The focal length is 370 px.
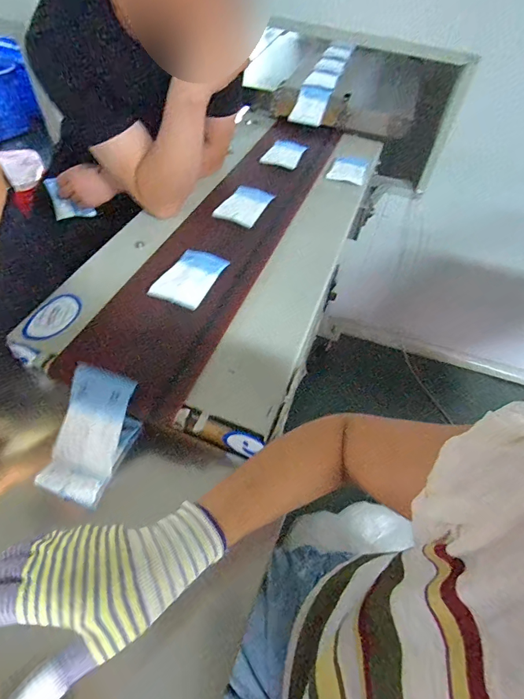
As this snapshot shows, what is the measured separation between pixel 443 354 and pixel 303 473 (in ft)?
5.220

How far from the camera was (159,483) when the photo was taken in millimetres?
991

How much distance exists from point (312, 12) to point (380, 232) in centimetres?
69.2

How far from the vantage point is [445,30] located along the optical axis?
837mm

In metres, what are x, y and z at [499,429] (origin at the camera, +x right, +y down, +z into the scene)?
(0.138, 0.046, 0.216)

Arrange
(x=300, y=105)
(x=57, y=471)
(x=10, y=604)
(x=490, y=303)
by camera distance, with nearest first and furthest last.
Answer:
(x=10, y=604)
(x=57, y=471)
(x=300, y=105)
(x=490, y=303)

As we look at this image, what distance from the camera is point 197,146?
64.4 cm

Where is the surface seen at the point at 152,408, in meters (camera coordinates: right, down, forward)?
(-0.170, 0.091, 0.580)

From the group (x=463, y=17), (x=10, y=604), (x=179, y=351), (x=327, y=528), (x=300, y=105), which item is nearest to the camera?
(x=10, y=604)

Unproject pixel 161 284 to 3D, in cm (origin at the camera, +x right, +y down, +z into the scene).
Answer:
(-16.9, -10.8, 62.9)

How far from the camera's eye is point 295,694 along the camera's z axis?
0.426 meters

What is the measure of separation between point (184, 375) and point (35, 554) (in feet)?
1.163

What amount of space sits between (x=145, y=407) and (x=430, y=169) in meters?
1.147

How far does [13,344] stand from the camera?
1.878 feet

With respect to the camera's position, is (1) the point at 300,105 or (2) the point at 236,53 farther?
(1) the point at 300,105

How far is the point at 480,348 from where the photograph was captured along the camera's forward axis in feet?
5.299

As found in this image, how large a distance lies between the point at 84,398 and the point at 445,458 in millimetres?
440

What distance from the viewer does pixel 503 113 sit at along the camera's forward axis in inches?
30.81

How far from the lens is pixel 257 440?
51.2cm

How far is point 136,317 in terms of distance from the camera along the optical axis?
58.9 centimetres

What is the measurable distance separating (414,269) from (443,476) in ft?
4.465

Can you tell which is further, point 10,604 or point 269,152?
point 269,152

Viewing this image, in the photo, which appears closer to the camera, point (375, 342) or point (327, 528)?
point (327, 528)
